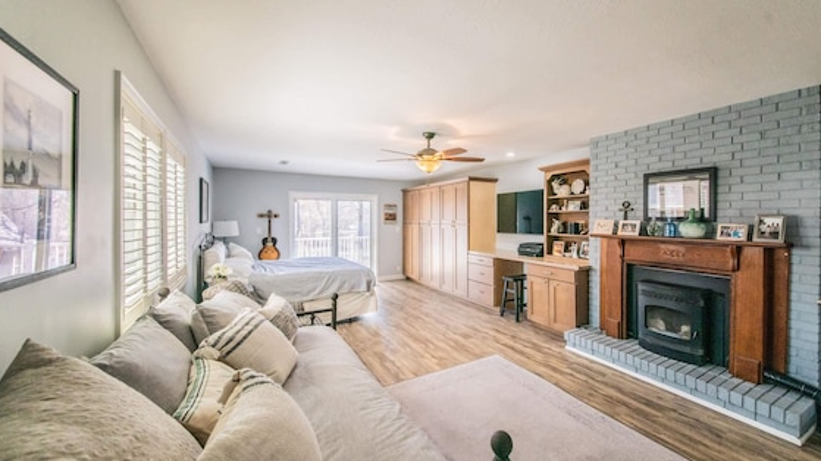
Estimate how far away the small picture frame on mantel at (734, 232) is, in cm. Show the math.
Edge pixels: (716, 231), (748, 233)
Real size ≈ 27.0 cm
Size in pixels = √((748 - 716)² + (233 - 231)²) = 32 px
Focal length ≈ 340 px
Distance = focal length × real size / size in pixels = 340 × 27.0 / 32 = 286.9 cm
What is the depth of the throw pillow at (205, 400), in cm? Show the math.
Edge pixels: (218, 361), (189, 431)
Real size ≈ 28.3 cm
Size in pixels = √((218 - 189)² + (431 - 361)²) = 76 px
Distance = focal length × real size / size in pixels = 340 × 28.3 / 76 = 126.6 cm
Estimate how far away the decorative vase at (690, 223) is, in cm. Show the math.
Edge pixels: (692, 208), (692, 238)
Real size ≈ 27.4 cm
Size in pixels = 238 - 208 = 30 px
Distance = focal length × real size / size in pixels = 340 × 27.4 / 30 = 310.5 cm
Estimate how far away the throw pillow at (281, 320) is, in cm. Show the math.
Edge pixels: (263, 304), (296, 335)
Real size ≈ 32.0 cm
Size in pixels = √((296 - 263)² + (335 - 304)²) = 45 px
Distance = focal length × real size / size in pixels = 340 × 32.0 / 45 = 241.8 cm
